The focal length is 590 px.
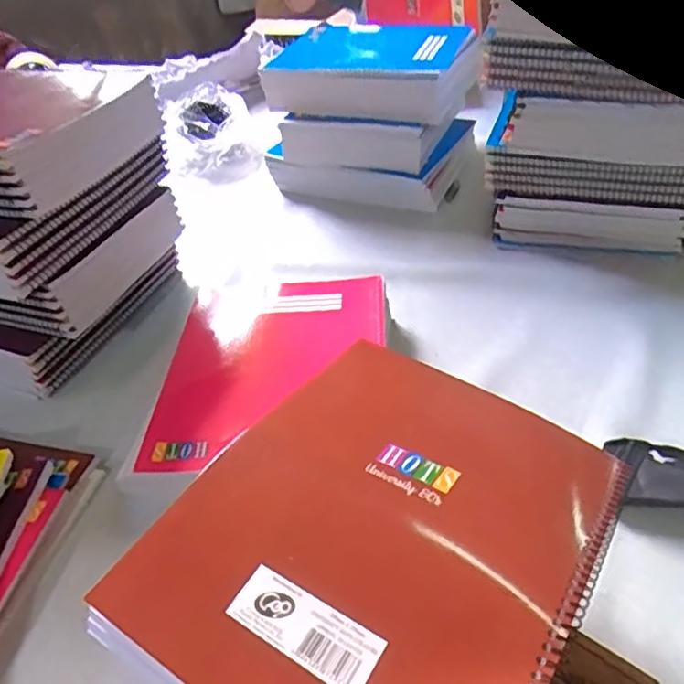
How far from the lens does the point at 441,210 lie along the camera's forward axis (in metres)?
0.81

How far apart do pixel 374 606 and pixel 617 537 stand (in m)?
0.24

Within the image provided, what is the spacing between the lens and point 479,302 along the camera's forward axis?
65.7 cm

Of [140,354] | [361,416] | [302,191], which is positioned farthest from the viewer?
[302,191]

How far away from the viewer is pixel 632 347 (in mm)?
573

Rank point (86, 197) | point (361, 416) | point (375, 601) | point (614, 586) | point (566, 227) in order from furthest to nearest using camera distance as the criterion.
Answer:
point (566, 227) → point (86, 197) → point (614, 586) → point (361, 416) → point (375, 601)

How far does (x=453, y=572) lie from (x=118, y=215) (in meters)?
0.50

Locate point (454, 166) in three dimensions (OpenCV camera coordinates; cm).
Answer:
(15.8, -24.5, 83.0)

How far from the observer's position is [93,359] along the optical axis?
0.64m

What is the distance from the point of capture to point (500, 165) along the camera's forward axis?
0.68m

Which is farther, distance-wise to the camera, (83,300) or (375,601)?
(83,300)

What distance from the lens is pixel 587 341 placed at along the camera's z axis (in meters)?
0.59

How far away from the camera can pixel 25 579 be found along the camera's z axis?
43.4cm

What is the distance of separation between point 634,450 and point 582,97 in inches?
14.59

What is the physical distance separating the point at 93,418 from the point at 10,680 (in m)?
0.24

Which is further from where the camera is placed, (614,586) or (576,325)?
(576,325)

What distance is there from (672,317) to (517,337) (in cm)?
15.4

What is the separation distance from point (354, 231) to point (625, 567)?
524mm

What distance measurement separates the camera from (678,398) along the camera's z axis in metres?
0.52

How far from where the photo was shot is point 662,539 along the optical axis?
16.62 inches

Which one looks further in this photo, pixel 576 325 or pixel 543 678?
pixel 576 325

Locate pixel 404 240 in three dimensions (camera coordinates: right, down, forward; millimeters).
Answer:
(82, -133, 773)

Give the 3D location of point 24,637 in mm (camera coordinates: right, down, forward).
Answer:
(-219, 204, 410)
